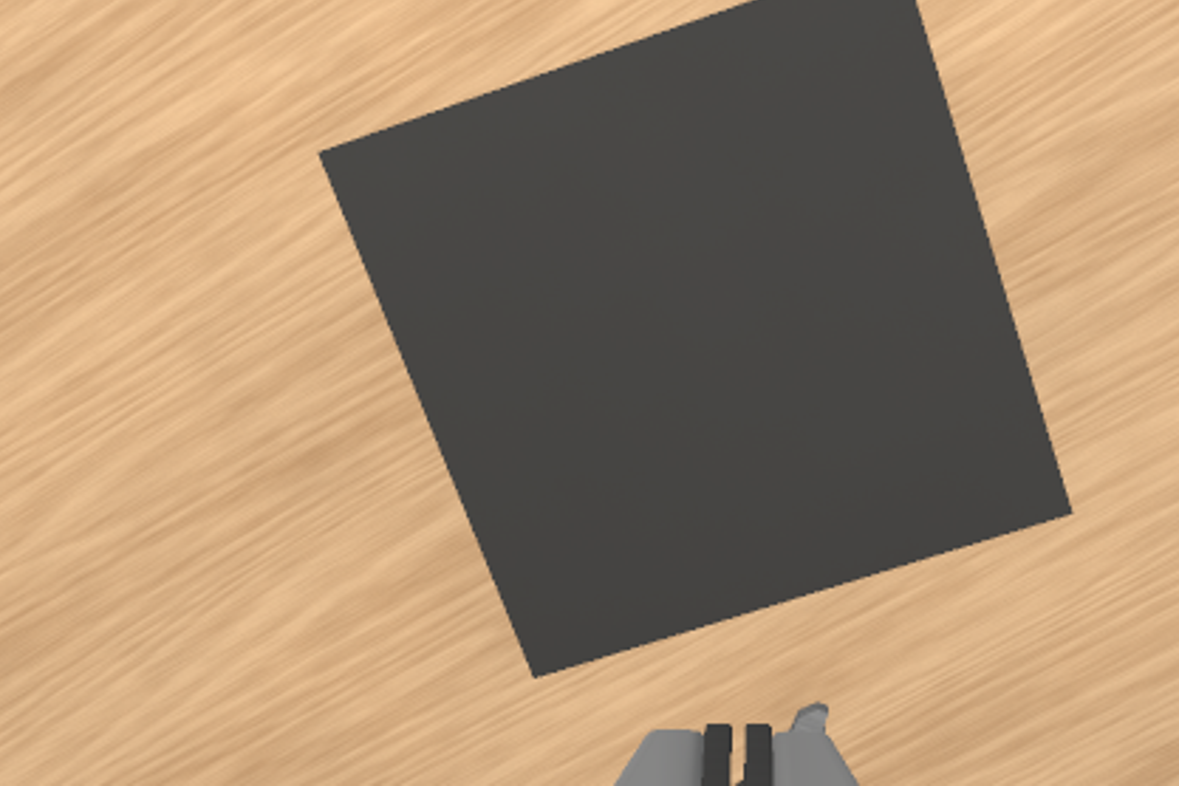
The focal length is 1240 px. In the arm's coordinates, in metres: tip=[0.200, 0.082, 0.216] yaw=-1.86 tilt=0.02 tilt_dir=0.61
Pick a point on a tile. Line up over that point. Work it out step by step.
Tile: pixel (705, 318)
Going straight down, the gripper lands at: (753, 328)
Offset right in the picture ≈ -0.009 m
Offset up in the picture ≈ 0.002 m
Picture right, in the arm's axes = (cos(yaw), sin(yaw)) = (cos(-1.86), sin(-1.86)) = (-0.285, -0.958)
Picture up, in the arm's axes = (-sin(yaw), cos(yaw)) = (0.958, -0.285)
Move = offset right × picture right + offset up × picture up = -0.009 × (-0.285, -0.958) + 0.002 × (0.958, -0.285) = (0.004, 0.008) m
Goal = tip + move = (0.200, 0.082) + (0.004, 0.008) = (0.204, 0.090) m
Distance to move = √(0.004² + 0.008²) = 0.009 m
Lined up already (within 0.02 m)? 0.009 < 0.02, so yes
